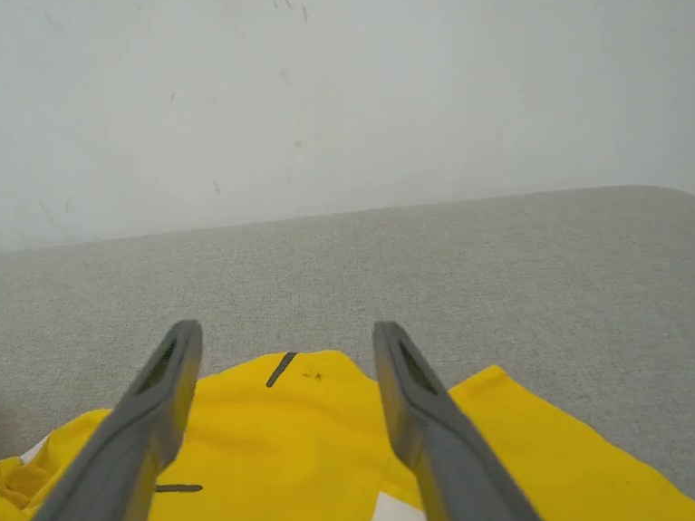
Looking through the camera, pixel (652, 37) is about 58.9 centimetres away.
Looking through the camera, pixel (689, 73) is about 61.9 centimetres away.
Looking through the camera, pixel (95, 390) is about 28.2 centimetres away.
Looking through the camera, the garment at (275, 459) is about 23.2 centimetres away.
